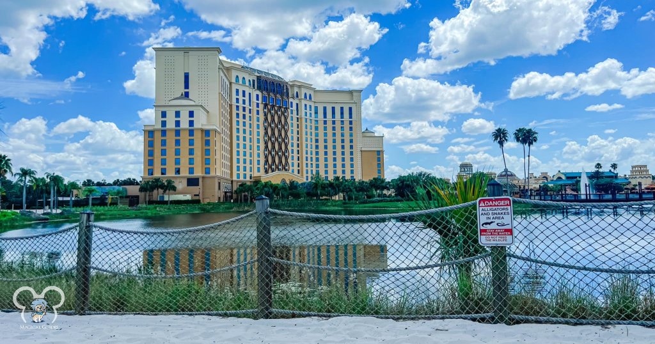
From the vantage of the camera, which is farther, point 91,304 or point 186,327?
point 91,304

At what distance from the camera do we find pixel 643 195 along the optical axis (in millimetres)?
55625

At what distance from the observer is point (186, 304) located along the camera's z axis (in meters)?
4.90

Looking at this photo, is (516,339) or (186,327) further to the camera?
(186,327)

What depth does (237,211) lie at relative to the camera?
53.4 meters

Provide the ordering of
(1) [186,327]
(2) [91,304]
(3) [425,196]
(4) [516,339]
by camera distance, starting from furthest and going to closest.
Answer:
(3) [425,196], (2) [91,304], (1) [186,327], (4) [516,339]

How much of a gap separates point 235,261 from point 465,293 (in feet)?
27.4

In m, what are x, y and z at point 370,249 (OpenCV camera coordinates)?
(1.27, 2.33, 12.77)

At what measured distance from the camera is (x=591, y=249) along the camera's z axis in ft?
35.6

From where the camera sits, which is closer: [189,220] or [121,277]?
[121,277]

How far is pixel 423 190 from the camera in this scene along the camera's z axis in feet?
20.2

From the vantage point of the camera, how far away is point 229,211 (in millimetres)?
56188

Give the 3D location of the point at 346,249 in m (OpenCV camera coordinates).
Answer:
(0.28, 1.14, 6.25)

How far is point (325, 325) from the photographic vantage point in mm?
3994

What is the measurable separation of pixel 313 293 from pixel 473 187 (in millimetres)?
2433

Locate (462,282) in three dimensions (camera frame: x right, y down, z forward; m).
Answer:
(1.42, 1.17, 4.51)

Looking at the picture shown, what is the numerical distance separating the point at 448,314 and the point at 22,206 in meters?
89.4

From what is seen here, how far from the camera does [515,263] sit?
4141mm

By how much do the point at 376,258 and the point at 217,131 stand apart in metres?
65.8

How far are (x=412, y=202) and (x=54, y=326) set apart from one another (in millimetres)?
4995

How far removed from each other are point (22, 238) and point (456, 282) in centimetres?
554

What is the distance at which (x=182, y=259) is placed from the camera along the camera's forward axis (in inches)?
436

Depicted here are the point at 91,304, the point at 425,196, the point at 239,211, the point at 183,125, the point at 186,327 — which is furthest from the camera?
the point at 183,125
